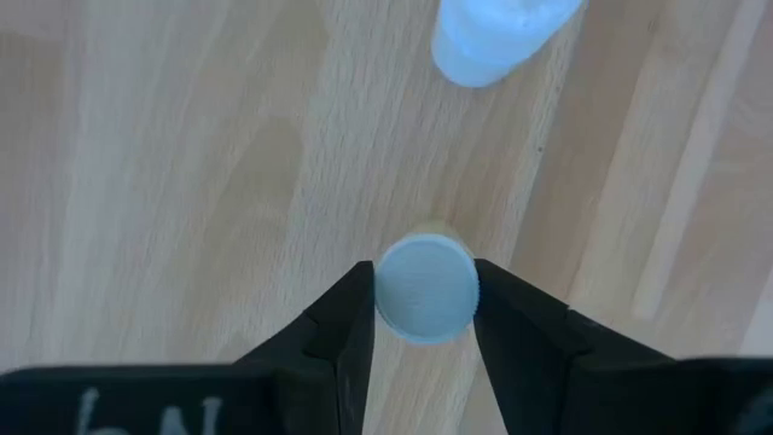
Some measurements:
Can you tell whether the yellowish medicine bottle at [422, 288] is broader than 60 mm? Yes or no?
no

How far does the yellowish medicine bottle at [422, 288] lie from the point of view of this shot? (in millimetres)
98 mm

